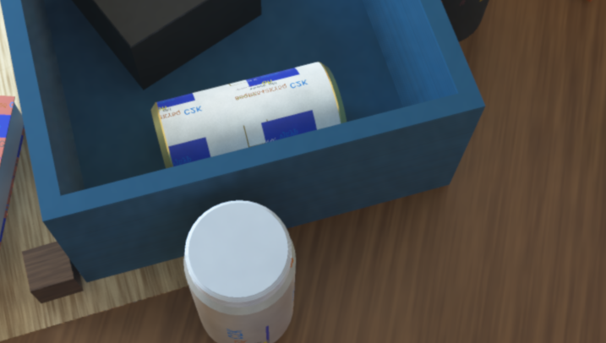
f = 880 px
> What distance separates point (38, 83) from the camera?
Close to 0.520 m.
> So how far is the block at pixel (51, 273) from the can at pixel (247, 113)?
Close to 0.162 m.
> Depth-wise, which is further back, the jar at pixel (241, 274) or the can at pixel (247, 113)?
The can, I'd say.
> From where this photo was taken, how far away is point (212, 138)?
About 0.565 m from the camera.
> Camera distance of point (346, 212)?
Roughly 0.617 m from the viewpoint.
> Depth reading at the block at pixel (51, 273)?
I'd estimate 0.566 m.
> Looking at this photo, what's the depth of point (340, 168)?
The depth is 0.540 m.
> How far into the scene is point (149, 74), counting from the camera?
0.636 m, roughly.
